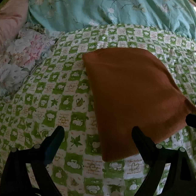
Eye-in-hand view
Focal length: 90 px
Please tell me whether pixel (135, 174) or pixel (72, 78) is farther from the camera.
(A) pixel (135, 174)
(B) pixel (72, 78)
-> (B)
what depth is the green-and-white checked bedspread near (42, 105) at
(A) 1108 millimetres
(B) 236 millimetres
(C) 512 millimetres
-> (B)
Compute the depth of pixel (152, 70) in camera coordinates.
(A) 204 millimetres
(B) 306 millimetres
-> (A)
